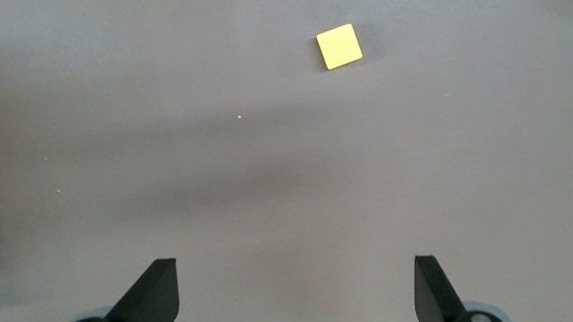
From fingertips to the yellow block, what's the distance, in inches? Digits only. 16
